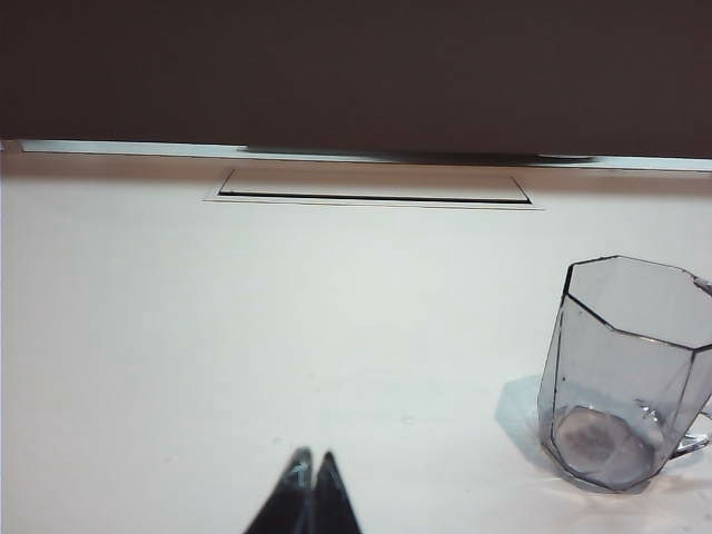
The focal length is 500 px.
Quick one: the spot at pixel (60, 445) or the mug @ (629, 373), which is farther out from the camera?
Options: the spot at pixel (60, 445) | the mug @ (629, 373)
the spot at pixel (60, 445)
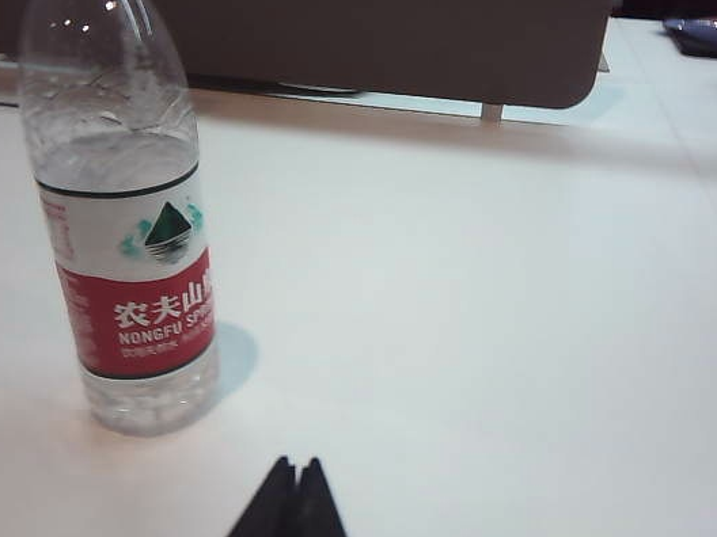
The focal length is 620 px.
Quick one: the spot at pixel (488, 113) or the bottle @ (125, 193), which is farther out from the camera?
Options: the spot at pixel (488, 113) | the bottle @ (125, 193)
the spot at pixel (488, 113)
